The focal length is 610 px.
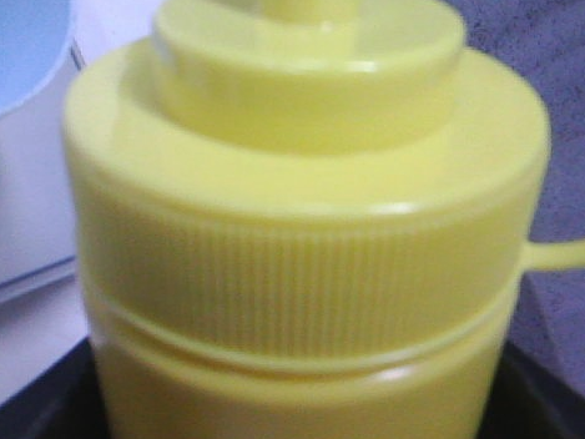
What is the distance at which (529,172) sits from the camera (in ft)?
0.222

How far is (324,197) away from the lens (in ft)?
0.195

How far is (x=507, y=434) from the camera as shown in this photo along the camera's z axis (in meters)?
0.090

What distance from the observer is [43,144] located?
221mm

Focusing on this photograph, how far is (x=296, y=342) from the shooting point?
0.064 metres

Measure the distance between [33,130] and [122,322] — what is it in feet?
0.557

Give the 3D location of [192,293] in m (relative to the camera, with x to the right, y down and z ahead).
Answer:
(-0.010, 0.008, 0.064)

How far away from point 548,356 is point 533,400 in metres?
0.259

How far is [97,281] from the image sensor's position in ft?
0.242

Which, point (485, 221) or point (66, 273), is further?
point (66, 273)

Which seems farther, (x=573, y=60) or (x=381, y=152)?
(x=573, y=60)

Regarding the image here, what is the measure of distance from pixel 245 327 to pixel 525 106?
4.5cm

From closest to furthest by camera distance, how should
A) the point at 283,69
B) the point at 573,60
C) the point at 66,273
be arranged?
the point at 283,69
the point at 66,273
the point at 573,60

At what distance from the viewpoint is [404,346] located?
2.67 inches

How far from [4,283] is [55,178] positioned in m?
0.041

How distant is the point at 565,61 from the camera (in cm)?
40.9

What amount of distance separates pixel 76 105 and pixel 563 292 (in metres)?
0.311

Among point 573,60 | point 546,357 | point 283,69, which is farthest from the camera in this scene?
point 573,60

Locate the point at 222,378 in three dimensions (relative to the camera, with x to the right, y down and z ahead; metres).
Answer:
(-0.008, 0.017, 0.068)

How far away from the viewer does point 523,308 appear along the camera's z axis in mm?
323

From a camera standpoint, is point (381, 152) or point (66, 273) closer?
point (381, 152)

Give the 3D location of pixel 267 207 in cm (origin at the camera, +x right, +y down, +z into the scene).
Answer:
(-0.2, -0.1, 5.8)
